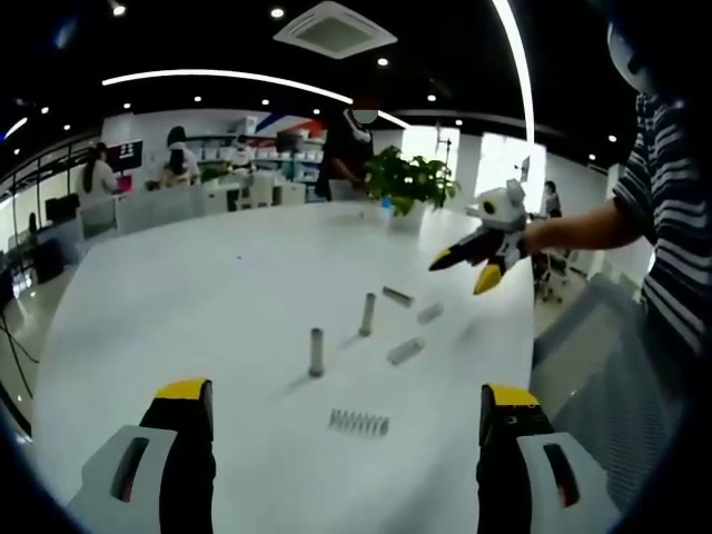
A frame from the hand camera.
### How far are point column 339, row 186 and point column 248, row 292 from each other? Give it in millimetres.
1273 millimetres

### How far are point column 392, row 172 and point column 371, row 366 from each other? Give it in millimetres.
793 millimetres

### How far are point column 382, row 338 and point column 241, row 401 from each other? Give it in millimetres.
187 millimetres

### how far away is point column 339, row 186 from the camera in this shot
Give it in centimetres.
147.8 centimetres

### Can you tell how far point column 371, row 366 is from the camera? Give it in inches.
9.9 inches

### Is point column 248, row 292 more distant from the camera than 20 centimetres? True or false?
True

